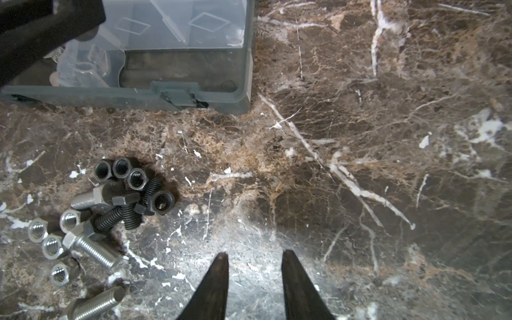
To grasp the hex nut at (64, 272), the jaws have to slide left.
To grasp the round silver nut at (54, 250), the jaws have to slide left.
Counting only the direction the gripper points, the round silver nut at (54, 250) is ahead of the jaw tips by 6.8 cm.
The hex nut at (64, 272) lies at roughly 18.1 cm from the camera.
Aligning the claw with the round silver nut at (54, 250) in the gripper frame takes 20.9 cm to the left and 7.8 cm down.
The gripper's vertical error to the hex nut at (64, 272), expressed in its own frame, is 9.0 cm down.
